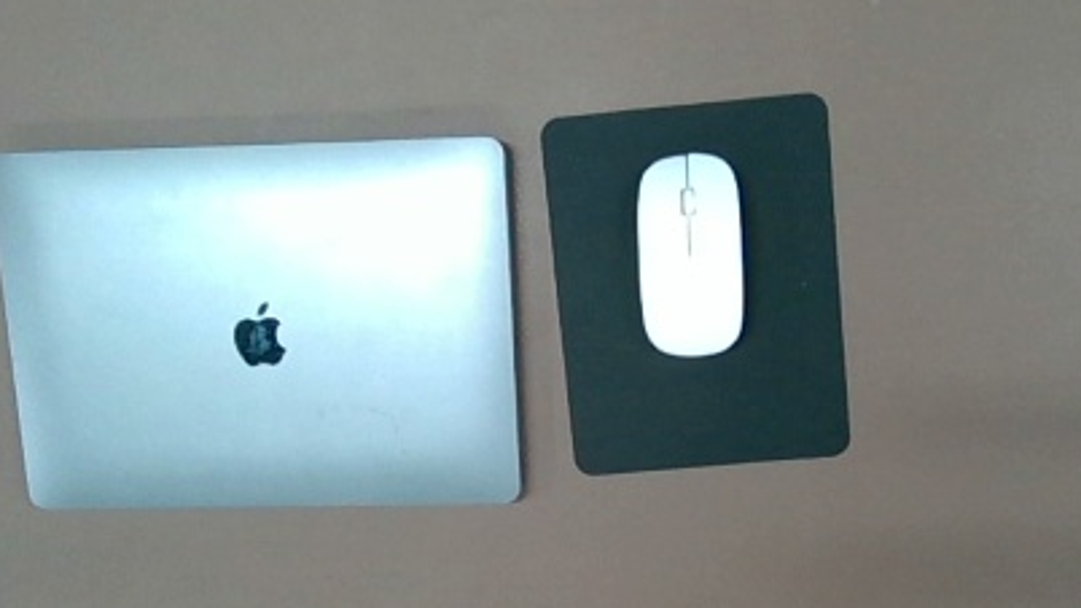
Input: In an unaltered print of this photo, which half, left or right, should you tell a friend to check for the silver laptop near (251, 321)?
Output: left
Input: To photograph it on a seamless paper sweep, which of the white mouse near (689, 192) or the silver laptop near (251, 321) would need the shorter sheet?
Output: the white mouse
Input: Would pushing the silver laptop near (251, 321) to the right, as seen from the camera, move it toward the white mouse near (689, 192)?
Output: yes
